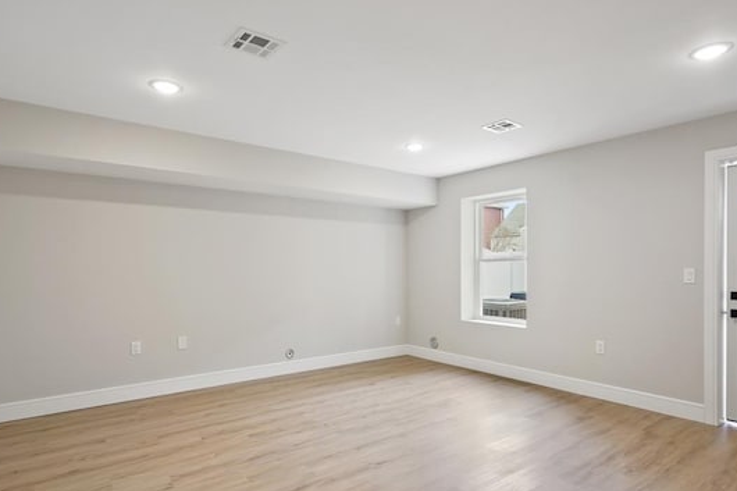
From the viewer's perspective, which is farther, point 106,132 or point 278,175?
point 278,175

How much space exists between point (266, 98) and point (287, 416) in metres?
2.68

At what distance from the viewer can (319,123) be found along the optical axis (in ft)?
12.9

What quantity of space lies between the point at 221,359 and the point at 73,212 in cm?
210

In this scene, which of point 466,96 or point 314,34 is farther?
point 466,96

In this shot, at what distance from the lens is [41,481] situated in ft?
8.89

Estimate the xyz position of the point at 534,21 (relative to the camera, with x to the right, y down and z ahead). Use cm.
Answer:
(88, -118, 231)

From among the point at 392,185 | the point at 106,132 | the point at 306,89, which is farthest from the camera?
the point at 392,185

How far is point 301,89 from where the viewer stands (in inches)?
126

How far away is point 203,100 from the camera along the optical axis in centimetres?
344

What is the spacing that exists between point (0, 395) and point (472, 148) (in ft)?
16.3

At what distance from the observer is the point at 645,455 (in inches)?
115

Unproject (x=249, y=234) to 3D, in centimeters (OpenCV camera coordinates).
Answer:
(-141, -13, 523)

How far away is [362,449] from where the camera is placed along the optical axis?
311 centimetres

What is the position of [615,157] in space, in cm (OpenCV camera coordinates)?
(243, -86, 424)

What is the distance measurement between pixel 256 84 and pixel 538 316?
375 cm

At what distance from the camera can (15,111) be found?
3448mm

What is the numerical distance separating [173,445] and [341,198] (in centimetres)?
336

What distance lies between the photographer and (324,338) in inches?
228

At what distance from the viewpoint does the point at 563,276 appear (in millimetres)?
4648

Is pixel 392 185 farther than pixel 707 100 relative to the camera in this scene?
Yes

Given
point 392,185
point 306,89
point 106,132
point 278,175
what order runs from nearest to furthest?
point 306,89 < point 106,132 < point 278,175 < point 392,185

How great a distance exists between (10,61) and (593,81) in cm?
380
